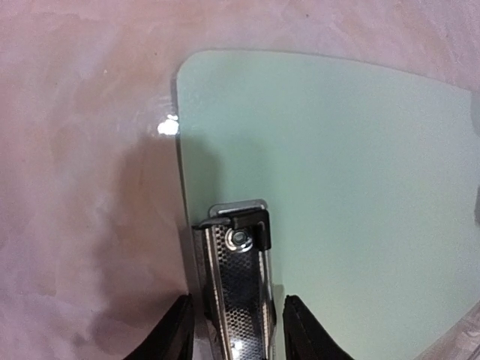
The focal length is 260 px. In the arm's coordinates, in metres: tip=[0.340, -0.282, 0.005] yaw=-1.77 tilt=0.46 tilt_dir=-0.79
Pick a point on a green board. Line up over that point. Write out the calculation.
Green board: pixel (358, 153)
Spot straight below the gripper: (238, 308)
Gap right in the image ≈ 0.060 m
Gap up in the image ≈ 0.062 m
Image right, in the arm's axes = (cos(yaw), sin(yaw)) = (cos(-1.77), sin(-1.77)) = (-0.198, -0.980)
Image up, in the arm's axes = (-sin(yaw), cos(yaw)) = (0.980, -0.198)
Move = gap right × image right + gap up × image up = 0.060 × (-0.198, -0.980) + 0.062 × (0.980, -0.198) = (0.049, -0.071) m
Goal = tip + move = (0.340, -0.282) + (0.049, -0.071) = (0.389, -0.353) m
Length of the move = √(0.049² + (-0.071)²) = 0.086 m
Lined up before moving (within 0.02 m)? 0.086 ≥ 0.02, so no
